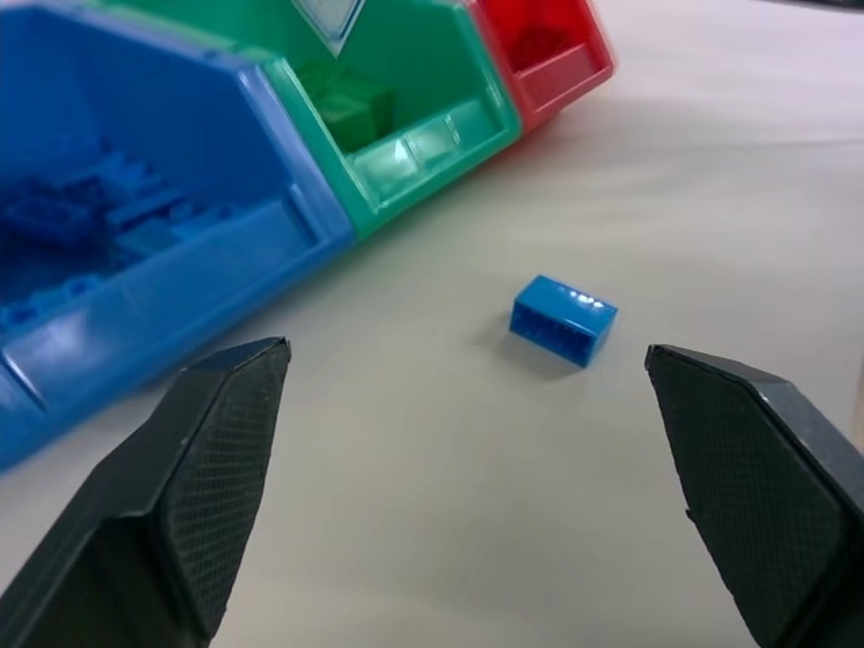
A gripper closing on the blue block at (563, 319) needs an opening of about 33 millimetres.
